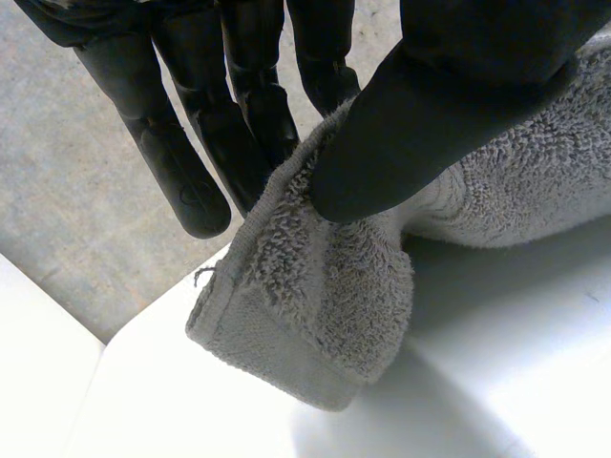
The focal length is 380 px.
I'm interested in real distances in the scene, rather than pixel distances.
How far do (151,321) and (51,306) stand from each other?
0.150 m

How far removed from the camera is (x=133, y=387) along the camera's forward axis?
0.397m

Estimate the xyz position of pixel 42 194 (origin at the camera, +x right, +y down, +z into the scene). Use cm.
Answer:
(-38.6, -5.6, 54.3)

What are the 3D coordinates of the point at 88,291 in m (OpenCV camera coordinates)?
(-0.346, 0.094, 0.590)

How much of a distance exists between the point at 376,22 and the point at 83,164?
1.738 feet

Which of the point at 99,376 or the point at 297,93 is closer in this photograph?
the point at 99,376

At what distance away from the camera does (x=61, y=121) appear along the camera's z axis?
531 mm

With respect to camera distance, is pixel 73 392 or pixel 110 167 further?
pixel 110 167

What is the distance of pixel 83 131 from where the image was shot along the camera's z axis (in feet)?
1.778

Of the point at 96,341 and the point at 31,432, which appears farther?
the point at 96,341

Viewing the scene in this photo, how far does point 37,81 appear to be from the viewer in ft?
1.683

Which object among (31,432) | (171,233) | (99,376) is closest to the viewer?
(31,432)

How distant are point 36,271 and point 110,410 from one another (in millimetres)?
298

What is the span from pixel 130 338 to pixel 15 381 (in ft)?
0.525

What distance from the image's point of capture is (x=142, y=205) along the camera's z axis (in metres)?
0.589

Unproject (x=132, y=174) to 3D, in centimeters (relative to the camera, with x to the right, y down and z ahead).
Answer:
(-26.8, -9.0, 57.4)

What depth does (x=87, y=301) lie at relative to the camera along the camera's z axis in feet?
1.945

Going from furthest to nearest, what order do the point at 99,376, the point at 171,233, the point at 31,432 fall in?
the point at 171,233 → the point at 99,376 → the point at 31,432

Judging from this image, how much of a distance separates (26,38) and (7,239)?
28.2 cm

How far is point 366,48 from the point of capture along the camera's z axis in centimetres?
64.7

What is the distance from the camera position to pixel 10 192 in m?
0.531

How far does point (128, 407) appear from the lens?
367 mm

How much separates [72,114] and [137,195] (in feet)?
0.465
